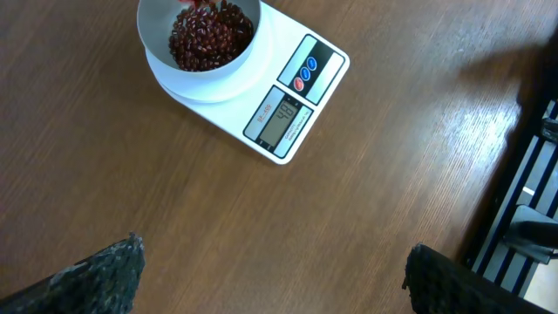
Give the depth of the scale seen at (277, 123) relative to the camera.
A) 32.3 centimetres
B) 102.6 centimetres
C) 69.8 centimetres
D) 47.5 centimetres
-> A
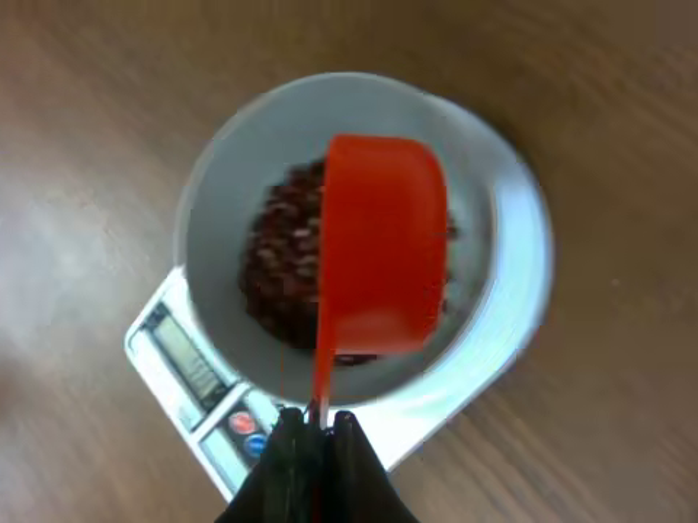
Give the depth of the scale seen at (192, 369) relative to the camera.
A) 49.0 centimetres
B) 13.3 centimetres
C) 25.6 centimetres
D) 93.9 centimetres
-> C
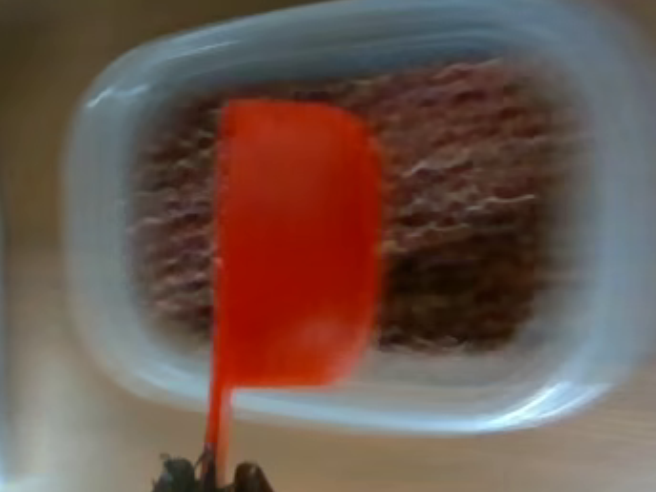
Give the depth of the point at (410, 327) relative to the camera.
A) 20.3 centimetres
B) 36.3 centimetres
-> A
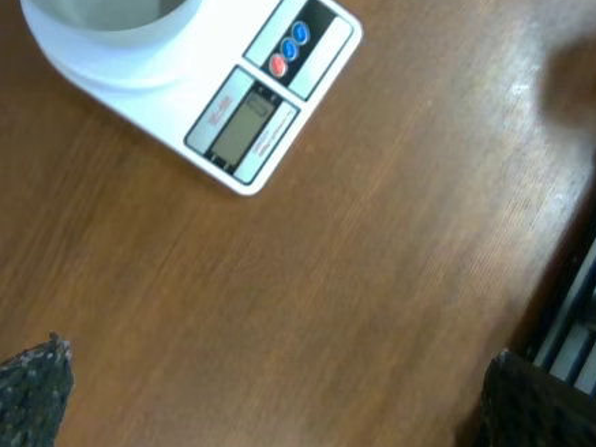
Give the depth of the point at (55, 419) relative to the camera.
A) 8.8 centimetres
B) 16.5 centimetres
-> A
